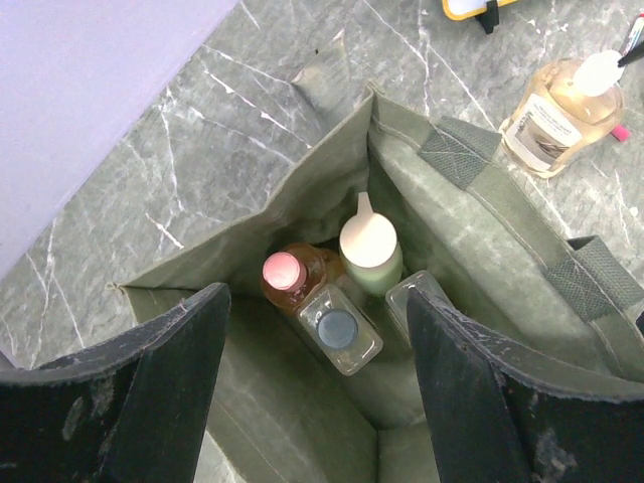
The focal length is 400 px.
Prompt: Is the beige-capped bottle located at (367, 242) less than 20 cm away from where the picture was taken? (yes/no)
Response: no

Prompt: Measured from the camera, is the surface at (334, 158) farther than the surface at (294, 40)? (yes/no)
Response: no

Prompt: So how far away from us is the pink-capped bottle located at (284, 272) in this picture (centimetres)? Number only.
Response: 32

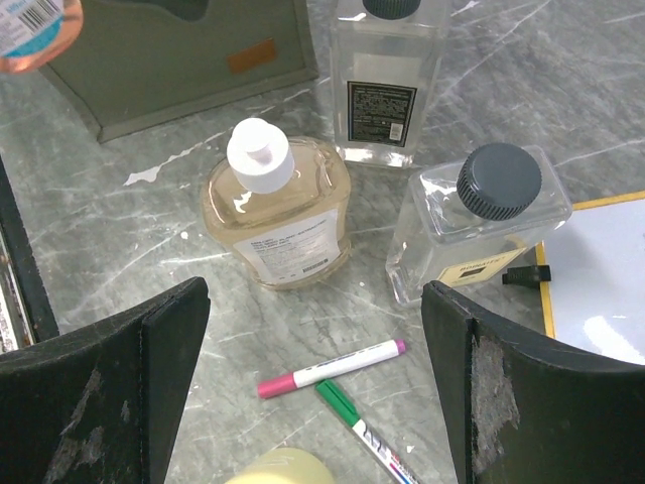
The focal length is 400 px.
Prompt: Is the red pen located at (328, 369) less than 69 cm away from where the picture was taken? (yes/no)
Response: yes

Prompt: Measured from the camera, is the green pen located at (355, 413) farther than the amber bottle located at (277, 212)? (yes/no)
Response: yes

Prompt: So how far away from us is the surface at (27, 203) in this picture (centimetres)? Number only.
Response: 39

